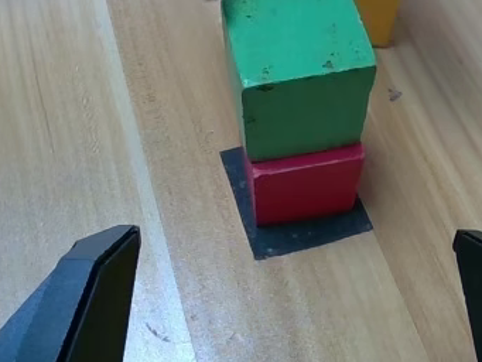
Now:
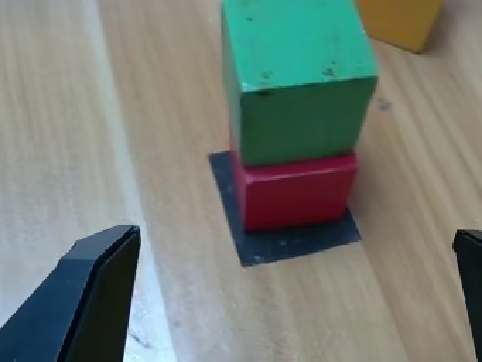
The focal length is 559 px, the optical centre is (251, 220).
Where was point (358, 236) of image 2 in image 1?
[370, 226]
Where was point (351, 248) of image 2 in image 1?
[363, 238]
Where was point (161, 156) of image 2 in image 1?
[175, 155]
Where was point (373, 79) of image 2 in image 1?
[372, 69]
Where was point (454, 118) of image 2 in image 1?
[464, 104]
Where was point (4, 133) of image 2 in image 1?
[24, 139]
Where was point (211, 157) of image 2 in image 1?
[222, 154]
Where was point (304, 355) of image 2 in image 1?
[319, 344]
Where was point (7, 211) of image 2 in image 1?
[29, 214]
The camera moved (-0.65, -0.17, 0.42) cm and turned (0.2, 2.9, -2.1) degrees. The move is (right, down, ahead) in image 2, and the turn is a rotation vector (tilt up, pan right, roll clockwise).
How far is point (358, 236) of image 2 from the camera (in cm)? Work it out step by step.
Match in image 1: (370, 226)
Lens distortion: small
Corrected for the turn = (370, 226) rotated by (-0.2, -2.9, 2.1) degrees = (340, 232)
Disparity in x = 340 - 358 = -18 px
Pixels from centre = 340 - 251 = 89 px
Depth = (focal length × move right - pixels from centre × move ahead) / disparity = (559 × (-0.65) - 89 × 0.42) / (-18) = (-363.35 - 37.38) / (-18) = -400.73 / (-18) = 22.3 cm
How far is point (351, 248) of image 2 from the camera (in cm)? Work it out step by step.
Match in image 1: (363, 238)
Lens distortion: small
Corrected for the turn = (363, 238) rotated by (-0.2, -2.9, 2.1) degrees = (333, 243)
Disparity in x = 333 - 351 = -18 px
Pixels from centre = 333 - 251 = 82 px
Depth = (focal length × move right - pixels from centre × move ahead) / disparity = (559 × (-0.65) - 82 × 0.42) / (-18) = (-363.35 - 34.44) / (-18) = -397.79 / (-18) = 22.1 cm
